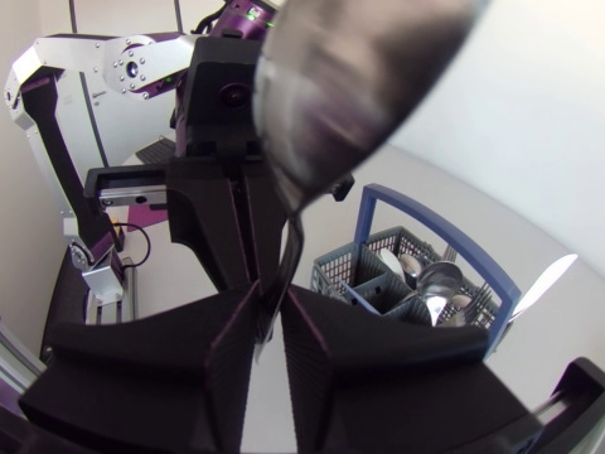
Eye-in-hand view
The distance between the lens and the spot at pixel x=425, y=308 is 11.1 inches.
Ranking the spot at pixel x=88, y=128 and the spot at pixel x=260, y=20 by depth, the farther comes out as the spot at pixel x=88, y=128.
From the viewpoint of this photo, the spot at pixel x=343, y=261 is 15.4 inches away.
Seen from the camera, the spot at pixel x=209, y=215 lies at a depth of 4.9 inches.
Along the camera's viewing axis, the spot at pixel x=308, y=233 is 23.6 inches out.
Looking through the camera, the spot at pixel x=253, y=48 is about 4.8 inches away.
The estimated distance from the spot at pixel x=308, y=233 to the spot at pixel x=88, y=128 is 108.4 inches.
